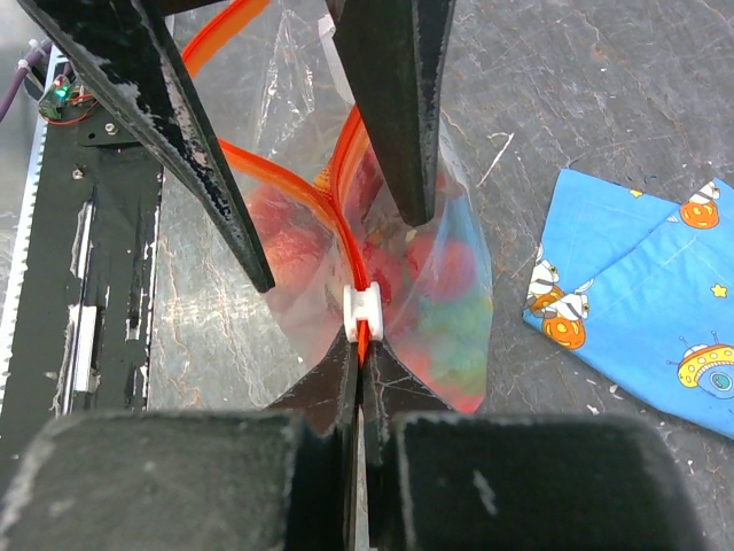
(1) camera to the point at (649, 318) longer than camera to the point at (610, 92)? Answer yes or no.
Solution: No.
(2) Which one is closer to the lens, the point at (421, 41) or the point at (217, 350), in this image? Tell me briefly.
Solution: Going with the point at (421, 41).
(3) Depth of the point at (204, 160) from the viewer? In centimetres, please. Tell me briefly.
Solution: Around 8.9 centimetres.
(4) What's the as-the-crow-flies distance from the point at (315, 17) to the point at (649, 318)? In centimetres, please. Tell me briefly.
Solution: My estimate is 43.2 centimetres.
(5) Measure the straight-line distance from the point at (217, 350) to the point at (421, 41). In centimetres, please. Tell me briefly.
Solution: Somewhere around 32.2 centimetres.
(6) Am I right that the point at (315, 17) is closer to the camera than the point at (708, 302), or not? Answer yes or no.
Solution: No.
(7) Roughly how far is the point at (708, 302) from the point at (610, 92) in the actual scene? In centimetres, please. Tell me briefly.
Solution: About 21.8 centimetres apart.
